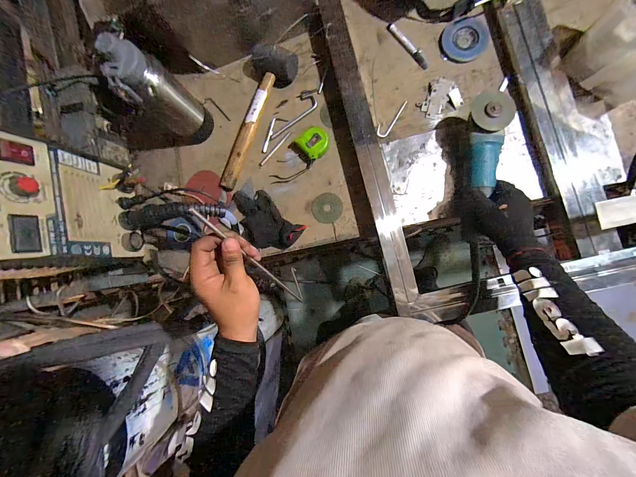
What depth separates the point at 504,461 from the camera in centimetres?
16.3

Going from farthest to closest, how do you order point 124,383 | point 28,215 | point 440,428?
point 124,383
point 28,215
point 440,428

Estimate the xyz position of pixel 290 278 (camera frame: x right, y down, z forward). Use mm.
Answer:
(-135, 201, 1373)

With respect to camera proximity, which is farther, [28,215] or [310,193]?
[310,193]

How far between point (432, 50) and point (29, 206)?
2.435 ft

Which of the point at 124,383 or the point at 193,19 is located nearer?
the point at 124,383

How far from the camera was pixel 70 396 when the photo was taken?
408 mm

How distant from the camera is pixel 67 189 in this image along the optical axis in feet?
1.193

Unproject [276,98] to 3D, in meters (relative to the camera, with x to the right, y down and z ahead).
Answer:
(-0.098, -0.331, 0.648)

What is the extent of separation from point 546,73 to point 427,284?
90.0 centimetres

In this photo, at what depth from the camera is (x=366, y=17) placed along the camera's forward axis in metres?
0.609

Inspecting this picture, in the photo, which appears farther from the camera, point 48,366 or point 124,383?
point 124,383

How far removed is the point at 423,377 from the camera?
25.6 cm

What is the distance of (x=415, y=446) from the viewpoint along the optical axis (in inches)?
7.10

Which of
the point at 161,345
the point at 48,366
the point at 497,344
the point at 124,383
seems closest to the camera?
the point at 48,366

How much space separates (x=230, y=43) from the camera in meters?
0.666

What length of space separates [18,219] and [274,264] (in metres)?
1.012

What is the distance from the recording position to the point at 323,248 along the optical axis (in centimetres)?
136.9

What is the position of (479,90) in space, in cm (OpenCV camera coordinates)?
(34.0, -31.3, 58.0)

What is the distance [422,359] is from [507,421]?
96 mm

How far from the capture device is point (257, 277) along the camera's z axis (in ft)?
4.203

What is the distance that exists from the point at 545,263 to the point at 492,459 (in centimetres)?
33.5

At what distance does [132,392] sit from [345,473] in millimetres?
451
